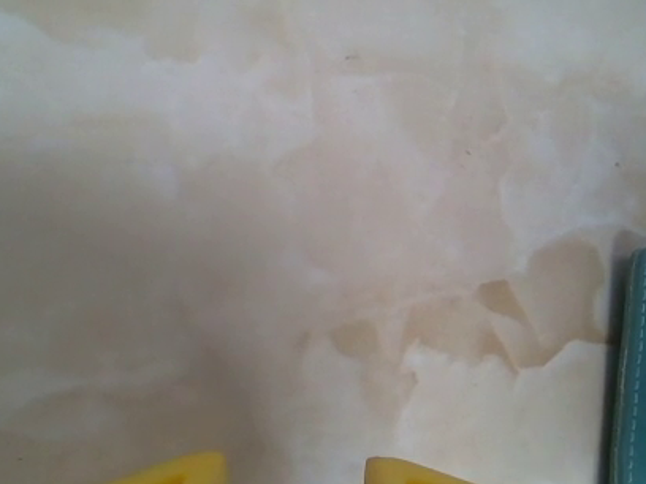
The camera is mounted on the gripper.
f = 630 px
Operator: The spot at (x=0, y=421) — depth (centimeters)? Number only.
Robot: 8.6
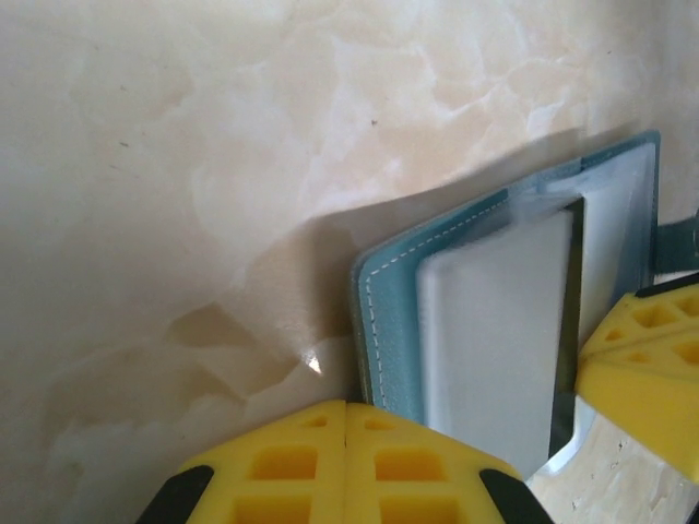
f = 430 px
Operator: The spot at (x=684, y=421) — depth (centimeters)? Number only.
Robot: 11.3
